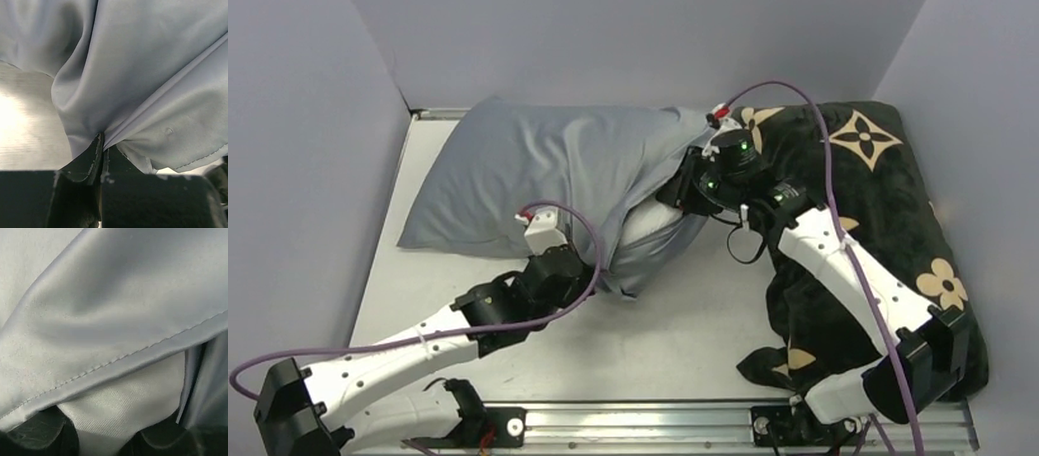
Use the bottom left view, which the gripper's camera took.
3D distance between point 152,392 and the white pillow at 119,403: 1 centimeter
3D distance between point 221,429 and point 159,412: 5 centimeters
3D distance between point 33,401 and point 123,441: 3 centimeters
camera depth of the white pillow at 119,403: 8 centimeters
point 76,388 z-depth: 8 centimeters
